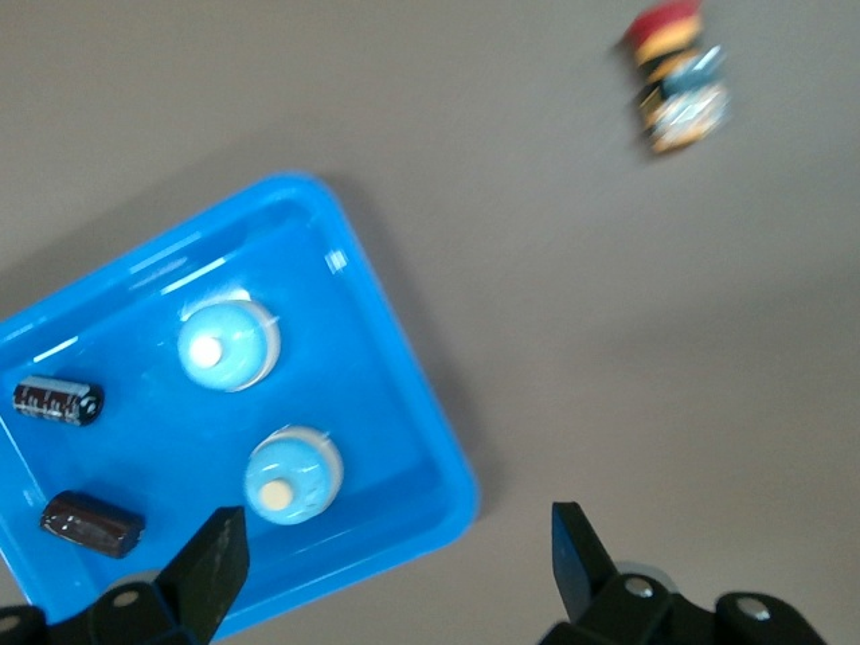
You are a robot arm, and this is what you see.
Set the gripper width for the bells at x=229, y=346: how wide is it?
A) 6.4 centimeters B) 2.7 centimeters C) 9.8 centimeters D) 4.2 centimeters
A
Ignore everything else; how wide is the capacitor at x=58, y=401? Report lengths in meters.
0.026 meters
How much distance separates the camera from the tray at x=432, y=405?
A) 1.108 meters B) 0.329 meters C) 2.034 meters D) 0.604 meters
B
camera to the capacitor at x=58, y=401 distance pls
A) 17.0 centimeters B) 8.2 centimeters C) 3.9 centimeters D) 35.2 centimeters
D
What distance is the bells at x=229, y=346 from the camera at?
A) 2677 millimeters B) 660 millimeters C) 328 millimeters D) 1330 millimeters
C
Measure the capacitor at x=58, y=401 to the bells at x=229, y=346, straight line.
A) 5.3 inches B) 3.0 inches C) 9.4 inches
A
